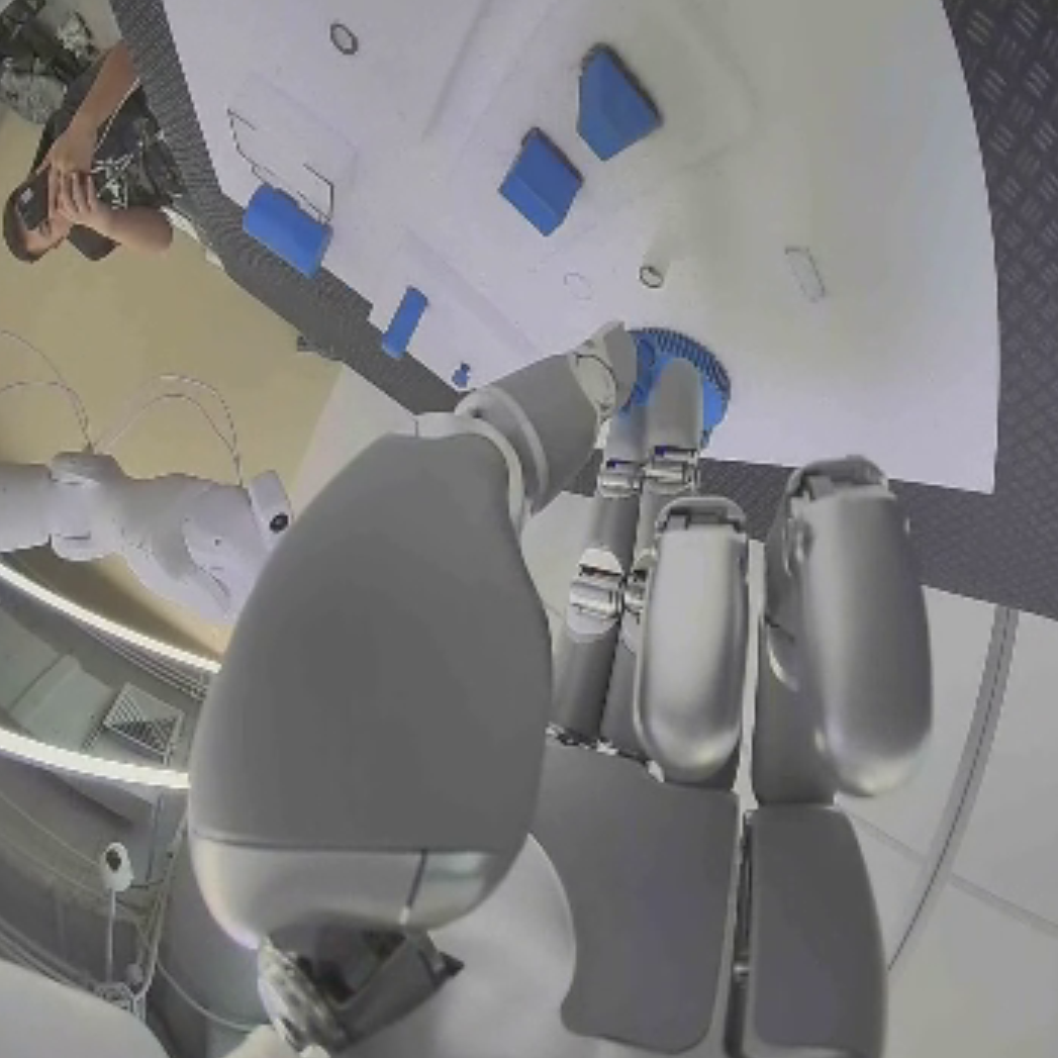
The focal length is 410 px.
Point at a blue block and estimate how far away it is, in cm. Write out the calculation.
Position in the image: (544, 183)
Endpoints: (517, 158), (569, 210)
Size in the image = sqrt((569 - 517)**2 + (210 - 158)**2) = 74 px
Real size ~ 2.1 cm
Distance from the camera = focal length * real size / size in the image = 410 * 2.1 / 74 = 11.6 cm
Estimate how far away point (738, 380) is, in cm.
17.4
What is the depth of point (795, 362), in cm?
14.3
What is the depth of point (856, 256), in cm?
9.2
